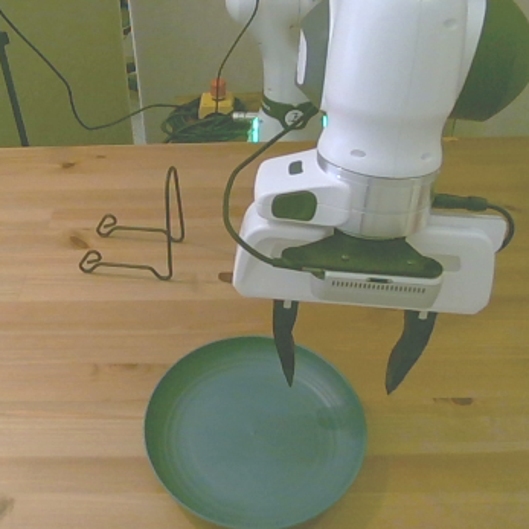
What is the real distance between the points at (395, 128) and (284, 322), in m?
0.195
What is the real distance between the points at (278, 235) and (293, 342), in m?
0.111
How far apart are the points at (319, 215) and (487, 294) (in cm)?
15.0
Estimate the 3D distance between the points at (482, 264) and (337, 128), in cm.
15.4
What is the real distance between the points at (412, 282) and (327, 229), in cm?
8.8
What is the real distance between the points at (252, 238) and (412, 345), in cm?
16.8
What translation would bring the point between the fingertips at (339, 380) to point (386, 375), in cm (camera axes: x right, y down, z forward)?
4.1, -0.5, -0.3
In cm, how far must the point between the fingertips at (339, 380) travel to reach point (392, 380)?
4.6
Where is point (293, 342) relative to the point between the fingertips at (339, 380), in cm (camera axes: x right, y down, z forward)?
-4.4, -4.1, -2.7
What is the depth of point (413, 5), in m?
0.347
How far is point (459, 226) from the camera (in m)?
0.434
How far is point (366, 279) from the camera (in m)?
0.454
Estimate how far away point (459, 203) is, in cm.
43.4
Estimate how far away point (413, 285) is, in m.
0.452
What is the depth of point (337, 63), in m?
0.386
